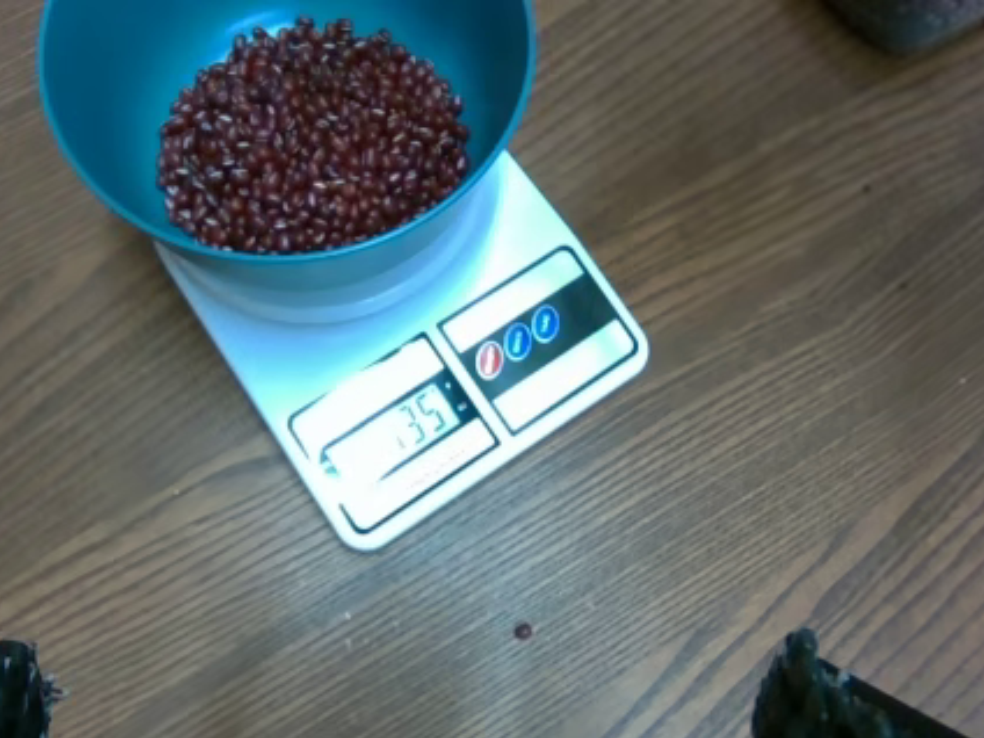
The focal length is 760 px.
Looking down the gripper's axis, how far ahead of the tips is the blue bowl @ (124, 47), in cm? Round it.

24 centimeters.

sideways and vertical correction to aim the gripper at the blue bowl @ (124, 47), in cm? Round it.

11 centimeters left; 7 centimeters up.

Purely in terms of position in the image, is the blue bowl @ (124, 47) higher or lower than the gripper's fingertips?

Higher.

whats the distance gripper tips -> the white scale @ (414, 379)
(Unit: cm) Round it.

22 centimeters.

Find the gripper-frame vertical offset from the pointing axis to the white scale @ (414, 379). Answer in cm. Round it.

5 centimeters down.

